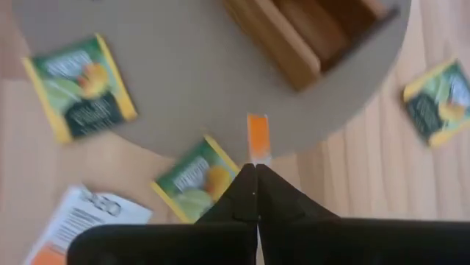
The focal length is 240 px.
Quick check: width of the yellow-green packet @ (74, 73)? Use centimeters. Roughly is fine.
~7 cm
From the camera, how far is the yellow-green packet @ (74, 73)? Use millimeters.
~196 mm
